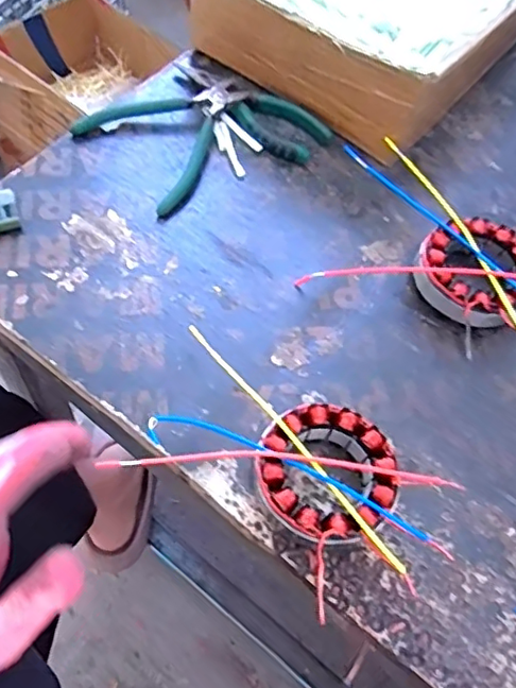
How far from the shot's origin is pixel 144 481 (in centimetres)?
73.2

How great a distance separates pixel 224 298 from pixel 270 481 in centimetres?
15.2

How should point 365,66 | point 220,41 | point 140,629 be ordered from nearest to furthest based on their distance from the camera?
point 365,66 < point 220,41 < point 140,629

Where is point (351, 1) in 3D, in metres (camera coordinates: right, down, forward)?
(0.076, -0.283, 0.532)

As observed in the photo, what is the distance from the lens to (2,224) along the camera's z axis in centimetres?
46.4

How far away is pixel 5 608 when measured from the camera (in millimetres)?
277

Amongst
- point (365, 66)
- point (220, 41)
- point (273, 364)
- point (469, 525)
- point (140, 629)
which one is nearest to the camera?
point (469, 525)

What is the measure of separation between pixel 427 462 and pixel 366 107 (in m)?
0.294

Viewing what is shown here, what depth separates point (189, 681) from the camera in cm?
81.9

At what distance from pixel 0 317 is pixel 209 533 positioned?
0.600 m

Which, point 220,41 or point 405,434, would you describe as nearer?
point 405,434

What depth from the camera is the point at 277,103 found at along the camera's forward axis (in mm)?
568

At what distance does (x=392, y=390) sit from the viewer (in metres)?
0.447

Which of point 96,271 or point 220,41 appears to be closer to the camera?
point 96,271

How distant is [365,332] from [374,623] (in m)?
0.203

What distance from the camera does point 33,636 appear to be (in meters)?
0.283

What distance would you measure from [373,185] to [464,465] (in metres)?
0.249

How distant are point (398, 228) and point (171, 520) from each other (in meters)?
0.612

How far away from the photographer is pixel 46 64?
3.532 ft

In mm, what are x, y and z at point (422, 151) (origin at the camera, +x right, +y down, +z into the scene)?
(145, -172, 576)

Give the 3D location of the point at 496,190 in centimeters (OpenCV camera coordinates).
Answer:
(20.5, -13.2, 56.3)

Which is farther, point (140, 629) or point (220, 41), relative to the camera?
point (140, 629)

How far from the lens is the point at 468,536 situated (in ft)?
1.306
